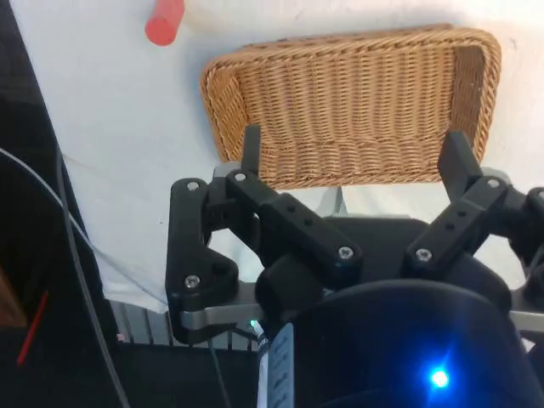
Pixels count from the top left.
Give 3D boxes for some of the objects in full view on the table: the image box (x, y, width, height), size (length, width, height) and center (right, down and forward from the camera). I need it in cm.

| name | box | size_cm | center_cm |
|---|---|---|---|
| brown wicker basket | [201, 26, 300, 163] | [29.3, 19.9, 6.5] | [8.5, -10.2, 58.3] |

